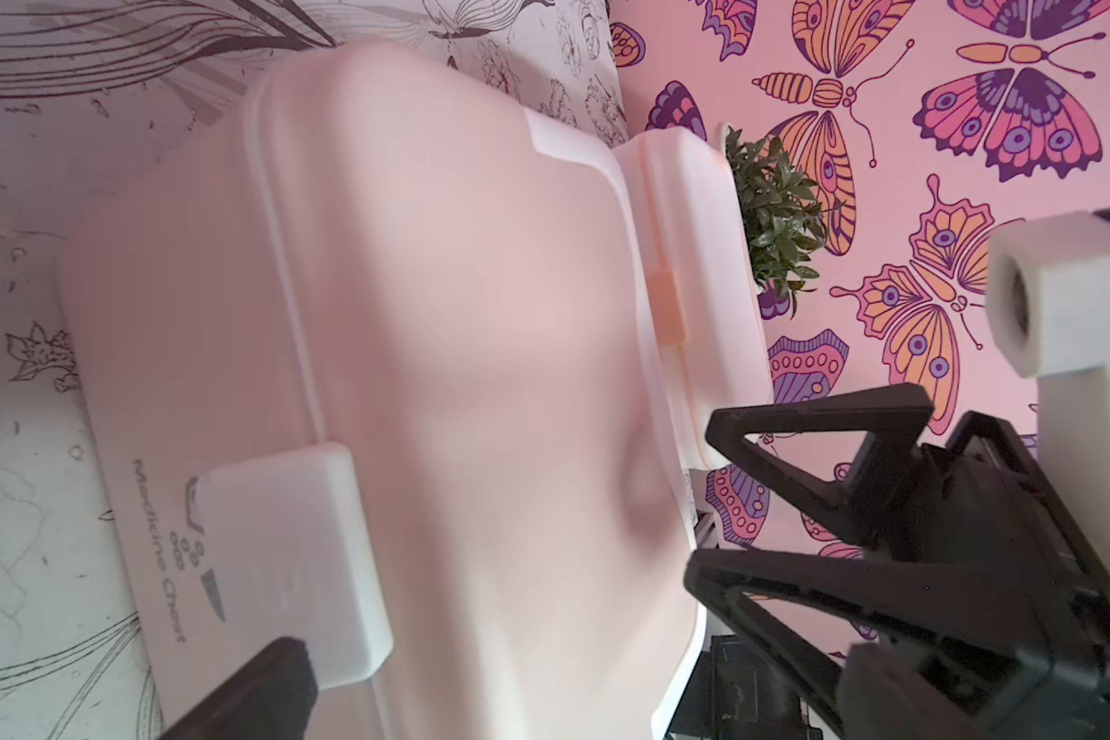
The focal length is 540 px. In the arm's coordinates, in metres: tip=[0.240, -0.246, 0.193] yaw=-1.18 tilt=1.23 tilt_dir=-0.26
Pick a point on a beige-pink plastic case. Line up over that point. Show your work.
Beige-pink plastic case: pixel (366, 275)
Where the gripper would land: (388, 659)
Offset right in the image ≈ -0.029 m
Offset up in the image ≈ 0.071 m
Image right, in the arm's axes = (cos(yaw), sin(yaw)) = (cos(-1.18), sin(-1.18)) = (0.381, -0.925)
Image up, in the arm's axes = (-sin(yaw), cos(yaw)) = (0.925, 0.381)
Move = offset right × image right + offset up × image up = -0.029 × (0.381, -0.925) + 0.071 × (0.925, 0.381) = (0.055, 0.054) m
Target = tip + move = (0.240, -0.246) + (0.055, 0.054) = (0.295, -0.192) m
Distance to move = √(0.055² + 0.054²) = 0.077 m
Already lined up (within 0.02 m)? 0.077 ≥ 0.02, so no
